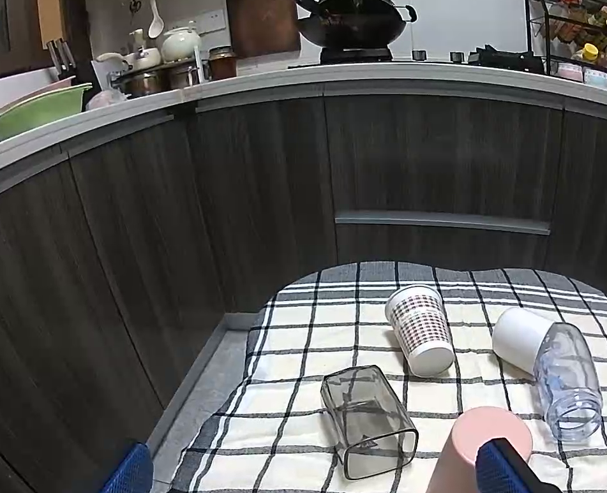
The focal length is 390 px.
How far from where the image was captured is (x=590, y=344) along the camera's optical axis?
0.420 metres

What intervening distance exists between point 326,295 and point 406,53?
3.846ft

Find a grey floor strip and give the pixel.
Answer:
(216, 370)

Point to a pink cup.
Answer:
[468, 482]

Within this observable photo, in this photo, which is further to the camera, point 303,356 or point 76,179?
point 76,179

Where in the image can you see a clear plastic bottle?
[570,382]

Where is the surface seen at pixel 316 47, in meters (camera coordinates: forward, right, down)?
(1.396, 0.043, -0.788)

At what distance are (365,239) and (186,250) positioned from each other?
0.498m

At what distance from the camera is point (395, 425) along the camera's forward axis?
0.290m

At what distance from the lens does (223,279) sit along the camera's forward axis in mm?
1251

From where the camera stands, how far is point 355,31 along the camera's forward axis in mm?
1017

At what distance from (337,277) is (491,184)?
55.9 centimetres

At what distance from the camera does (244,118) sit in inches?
39.58

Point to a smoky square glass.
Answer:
(366, 420)

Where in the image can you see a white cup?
(520,337)

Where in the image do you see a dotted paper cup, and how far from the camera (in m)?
(420, 330), 0.411 m

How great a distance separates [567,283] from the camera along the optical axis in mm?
557

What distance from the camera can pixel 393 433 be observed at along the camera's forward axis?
28.2 cm

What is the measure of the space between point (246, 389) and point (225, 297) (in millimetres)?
880

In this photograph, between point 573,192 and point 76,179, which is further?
point 573,192

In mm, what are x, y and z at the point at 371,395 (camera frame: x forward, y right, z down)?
(327, 61, 131)

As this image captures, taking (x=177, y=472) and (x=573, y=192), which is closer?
(x=177, y=472)

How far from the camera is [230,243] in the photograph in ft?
3.883
